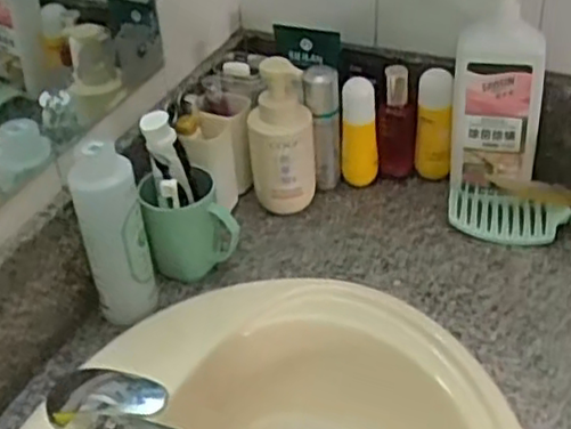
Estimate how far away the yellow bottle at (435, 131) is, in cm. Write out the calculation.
Opposite edges: (436, 67), (431, 180)
True size ≈ 14.3 cm
Apparent size = √((436 − 431)² + (180 − 67)²) = 113 px
Focal length ≈ 760 px
Distance from the camera = focal length × true size ÷ apparent size = 760 × 14.3 ÷ 113 = 96.2 cm
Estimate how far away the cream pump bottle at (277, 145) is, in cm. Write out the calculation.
Opposite edges: (276, 56), (286, 215)
True size ≈ 19.3 cm
Apparent size = √((286 − 276)² + (215 − 56)²) = 159 px
Distance from the camera = focal length × true size ÷ apparent size = 760 × 19.3 ÷ 159 = 92.3 cm
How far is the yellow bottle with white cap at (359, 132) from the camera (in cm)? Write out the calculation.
Opposite edges: (359, 76), (359, 187)
True size ≈ 14.2 cm
Apparent size = 187 − 76 = 111 px
Distance from the camera = focal length × true size ÷ apparent size = 760 × 14.2 ÷ 111 = 97.2 cm
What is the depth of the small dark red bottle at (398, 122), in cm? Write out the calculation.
Opposite edges: (396, 63), (396, 179)
True size ≈ 14.6 cm
Apparent size = 179 − 63 = 116 px
Distance from the camera = focal length × true size ÷ apparent size = 760 × 14.6 ÷ 116 = 95.7 cm
